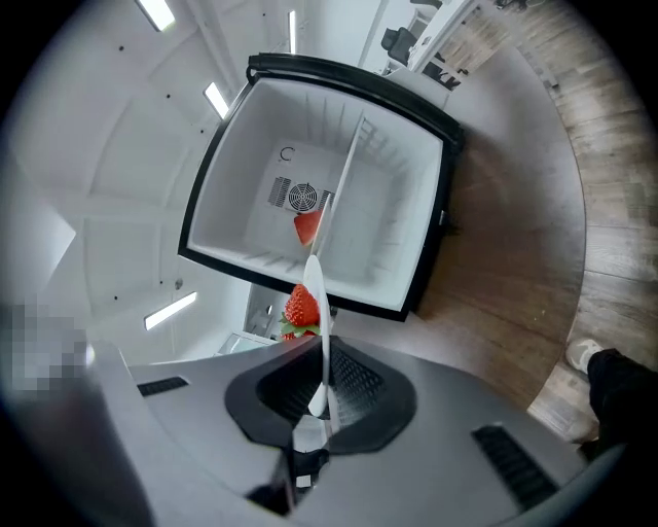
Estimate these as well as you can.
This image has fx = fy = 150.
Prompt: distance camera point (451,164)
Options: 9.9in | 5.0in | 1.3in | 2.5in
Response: 9.9in

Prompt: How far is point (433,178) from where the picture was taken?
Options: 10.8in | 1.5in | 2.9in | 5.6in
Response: 10.8in

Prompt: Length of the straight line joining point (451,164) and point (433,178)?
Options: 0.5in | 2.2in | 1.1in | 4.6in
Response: 2.2in

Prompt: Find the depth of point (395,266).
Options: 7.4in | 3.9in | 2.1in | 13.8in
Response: 13.8in

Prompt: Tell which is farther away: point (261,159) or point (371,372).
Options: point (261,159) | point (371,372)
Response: point (261,159)

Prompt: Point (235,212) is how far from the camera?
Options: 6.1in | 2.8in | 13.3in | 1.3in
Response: 13.3in

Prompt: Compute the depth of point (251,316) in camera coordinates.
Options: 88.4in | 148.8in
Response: 148.8in

